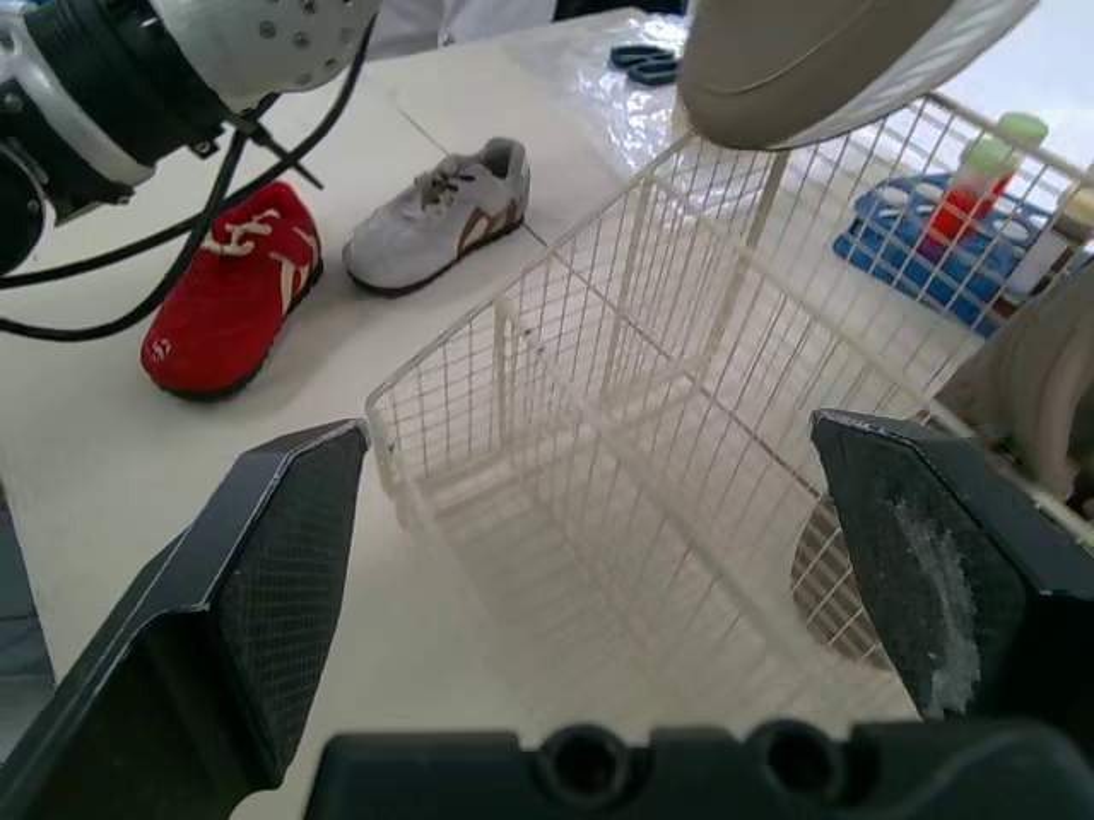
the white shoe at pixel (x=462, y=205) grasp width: 6.5 centimeters
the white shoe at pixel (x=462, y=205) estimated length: 15.2 centimeters
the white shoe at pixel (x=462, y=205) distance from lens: 46.9 centimeters
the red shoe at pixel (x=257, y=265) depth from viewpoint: 40.9 centimeters
